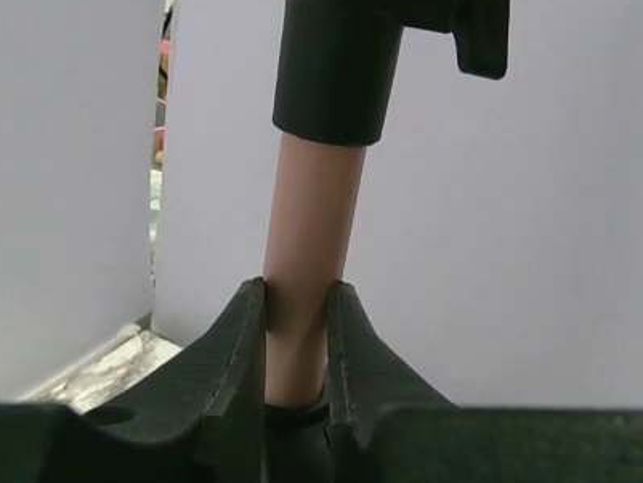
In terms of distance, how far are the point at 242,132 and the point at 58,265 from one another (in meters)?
0.221

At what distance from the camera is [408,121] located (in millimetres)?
551

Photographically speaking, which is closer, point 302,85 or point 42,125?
point 302,85

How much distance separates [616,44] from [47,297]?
0.545 meters

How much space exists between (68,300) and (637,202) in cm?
53.1

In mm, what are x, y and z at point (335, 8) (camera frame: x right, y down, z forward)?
(3, -44, 117)

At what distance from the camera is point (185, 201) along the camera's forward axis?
699mm

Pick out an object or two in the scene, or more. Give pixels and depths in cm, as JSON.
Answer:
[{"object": "pink tripod", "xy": [310, 211], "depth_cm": 13.1}]

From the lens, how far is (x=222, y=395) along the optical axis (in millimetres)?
84

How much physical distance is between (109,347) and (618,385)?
50.8cm

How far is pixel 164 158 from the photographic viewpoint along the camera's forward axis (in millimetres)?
694

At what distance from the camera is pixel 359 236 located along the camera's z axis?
1.996 feet

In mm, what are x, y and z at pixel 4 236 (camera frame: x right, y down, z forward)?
(-272, -4, 538)

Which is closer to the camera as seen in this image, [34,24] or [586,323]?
[34,24]

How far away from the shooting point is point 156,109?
0.681 m

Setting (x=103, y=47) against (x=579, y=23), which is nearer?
(x=579, y=23)

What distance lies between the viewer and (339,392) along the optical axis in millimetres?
86

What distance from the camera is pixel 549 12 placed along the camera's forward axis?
474mm
